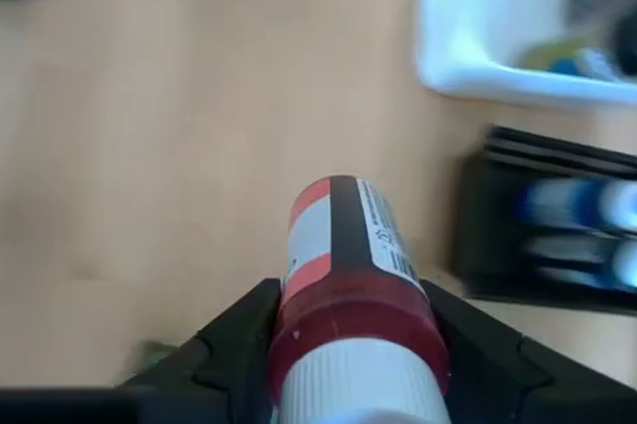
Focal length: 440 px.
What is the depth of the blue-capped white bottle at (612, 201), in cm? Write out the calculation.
Real size ≈ 3.1 cm
Opposite edges: (611, 230), (614, 179)
Size in the image = √((614 − 611)² + (230 − 179)²) = 51 px
Distance from the camera = focal length × real size ÷ size in the image = 440 × 3.1 ÷ 51 = 26.7 cm
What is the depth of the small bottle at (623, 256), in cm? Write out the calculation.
Real size ≈ 3.2 cm
Opposite edges: (622, 290), (625, 238)
Size in the image = √((625 − 622)² + (290 − 238)²) = 52 px
Distance from the camera = focal length × real size ÷ size in the image = 440 × 3.2 ÷ 52 = 27.1 cm
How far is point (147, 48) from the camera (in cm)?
28.3
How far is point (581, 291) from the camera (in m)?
0.305
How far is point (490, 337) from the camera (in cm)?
7.4
